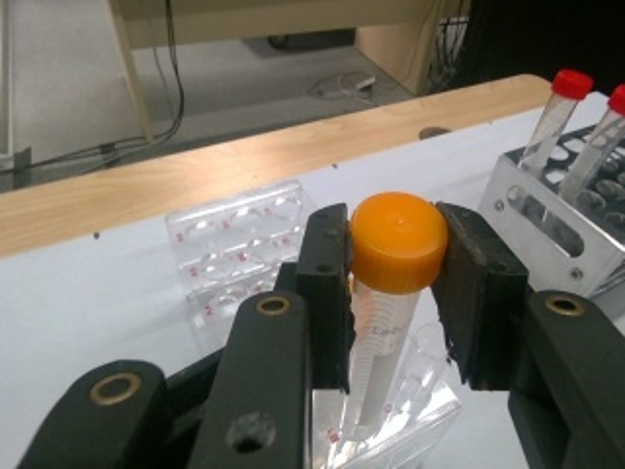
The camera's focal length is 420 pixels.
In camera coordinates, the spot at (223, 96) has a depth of 182.6 cm.
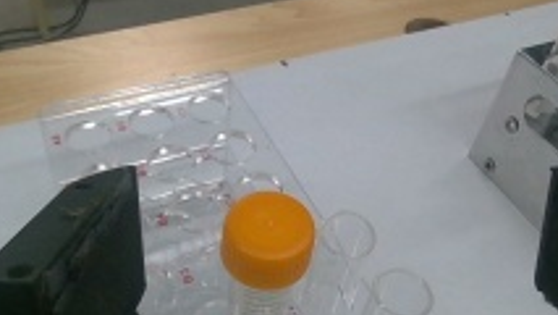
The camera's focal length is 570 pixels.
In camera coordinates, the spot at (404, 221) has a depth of 29.0 cm.
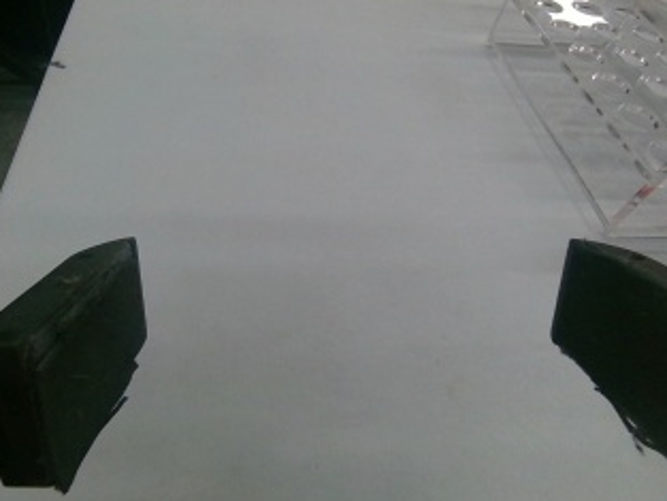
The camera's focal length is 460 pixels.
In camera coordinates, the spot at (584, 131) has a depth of 25.0 cm.
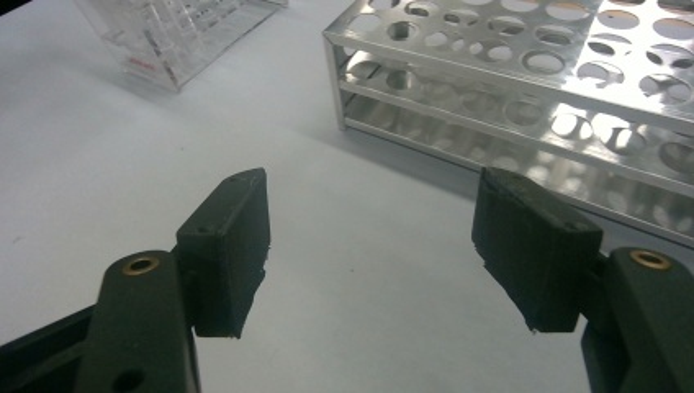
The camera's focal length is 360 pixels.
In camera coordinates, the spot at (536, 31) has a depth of 17.2 cm.
